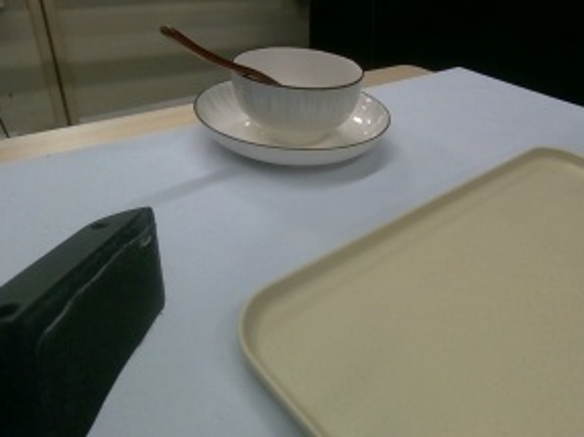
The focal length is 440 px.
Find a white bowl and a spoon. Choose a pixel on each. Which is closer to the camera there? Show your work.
White bowl: pixel (300, 108), depth ≈ 35.0 cm
Spoon: pixel (167, 29), depth ≈ 28.2 cm
Depths: 28.2 < 35.0
Closer: spoon
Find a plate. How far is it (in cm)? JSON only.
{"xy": [375, 122], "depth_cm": 42.7}
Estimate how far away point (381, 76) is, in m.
0.71
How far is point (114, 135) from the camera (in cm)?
44.8
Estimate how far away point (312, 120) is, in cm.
36.1
